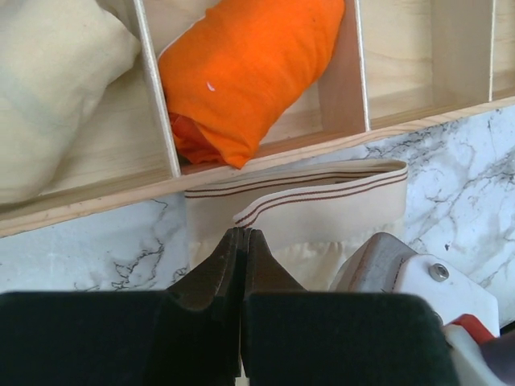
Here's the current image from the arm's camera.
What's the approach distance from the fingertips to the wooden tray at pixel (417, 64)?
About 15 cm.
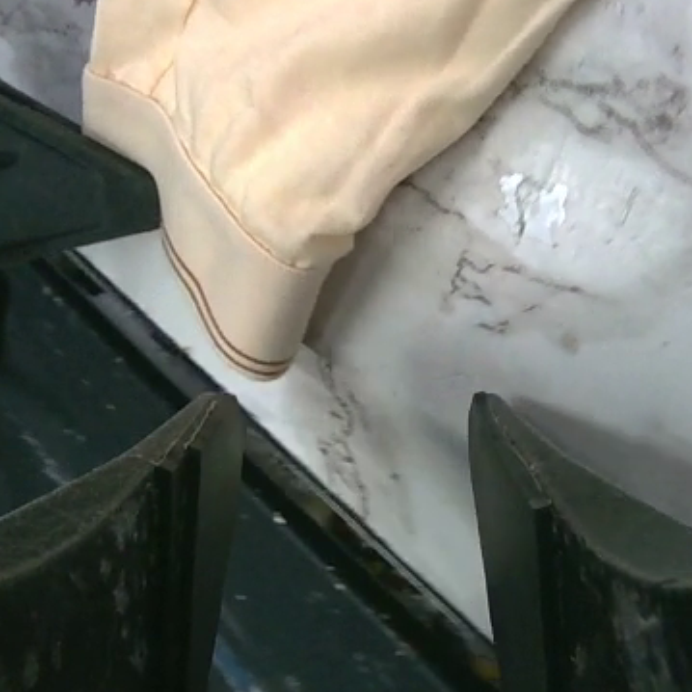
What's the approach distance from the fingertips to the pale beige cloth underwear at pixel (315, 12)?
About 5 cm.
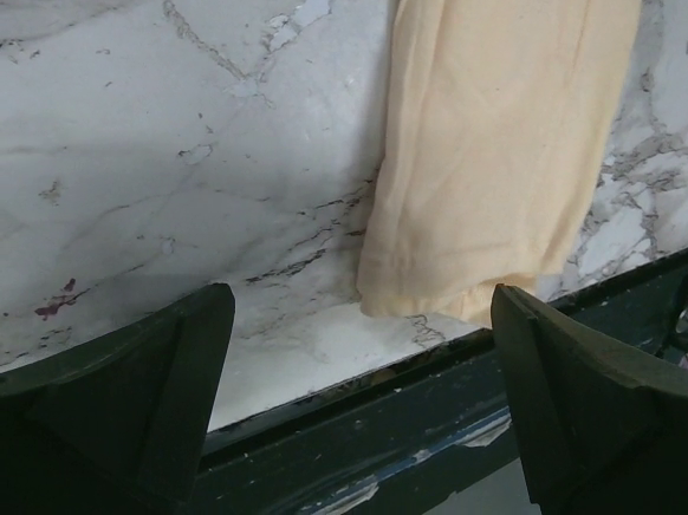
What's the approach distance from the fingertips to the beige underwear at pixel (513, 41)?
About 7 cm.
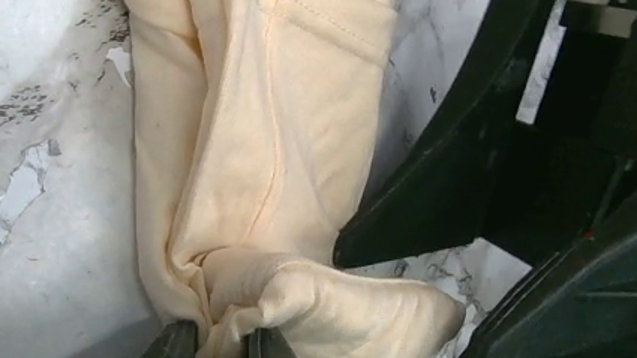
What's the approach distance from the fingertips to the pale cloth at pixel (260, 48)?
About 5 cm.
